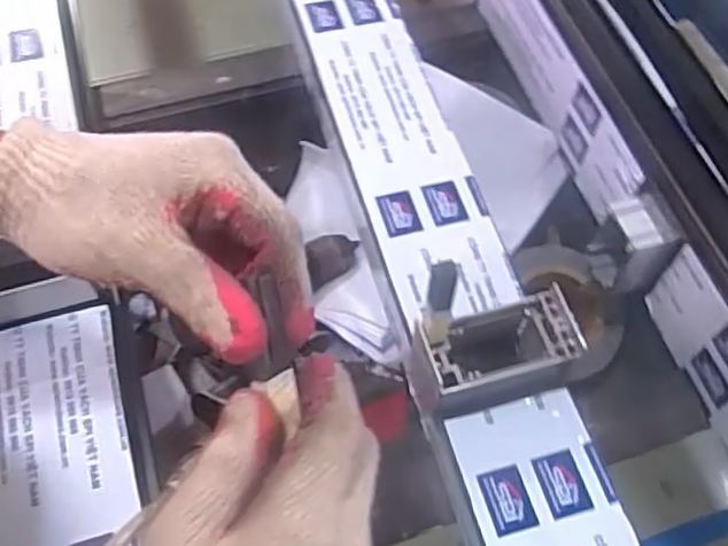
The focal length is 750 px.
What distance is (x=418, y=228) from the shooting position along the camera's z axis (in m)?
0.623

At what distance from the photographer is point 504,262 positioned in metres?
0.609

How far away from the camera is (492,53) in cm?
83.7

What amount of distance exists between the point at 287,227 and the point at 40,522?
0.303 m

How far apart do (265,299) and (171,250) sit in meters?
0.046

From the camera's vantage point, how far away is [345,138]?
670 millimetres

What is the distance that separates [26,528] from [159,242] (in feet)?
0.948

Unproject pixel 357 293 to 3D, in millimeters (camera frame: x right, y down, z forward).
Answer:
(-6, 19, 703)

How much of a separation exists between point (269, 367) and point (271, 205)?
0.072 m

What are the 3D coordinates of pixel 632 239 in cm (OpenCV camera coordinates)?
(20.6, -2.6, 58.0)

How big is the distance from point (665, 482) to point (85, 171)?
4.628 feet

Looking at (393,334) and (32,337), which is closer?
(32,337)

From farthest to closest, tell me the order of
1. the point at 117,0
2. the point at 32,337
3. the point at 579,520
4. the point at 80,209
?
the point at 117,0 → the point at 32,337 → the point at 579,520 → the point at 80,209

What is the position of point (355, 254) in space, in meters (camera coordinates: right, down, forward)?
(-0.009, -0.019, 0.752)

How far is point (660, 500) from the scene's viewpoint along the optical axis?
1399 millimetres

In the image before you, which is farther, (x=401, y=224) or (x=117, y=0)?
(x=117, y=0)

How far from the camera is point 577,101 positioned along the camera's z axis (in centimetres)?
67.6

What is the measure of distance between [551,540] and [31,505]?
347mm

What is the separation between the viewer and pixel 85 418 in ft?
1.753

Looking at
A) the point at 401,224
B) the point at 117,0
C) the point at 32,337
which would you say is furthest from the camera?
the point at 117,0

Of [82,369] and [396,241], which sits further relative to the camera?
[396,241]

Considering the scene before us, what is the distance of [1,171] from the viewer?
1.028 feet

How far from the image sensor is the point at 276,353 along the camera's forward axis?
1.103 feet
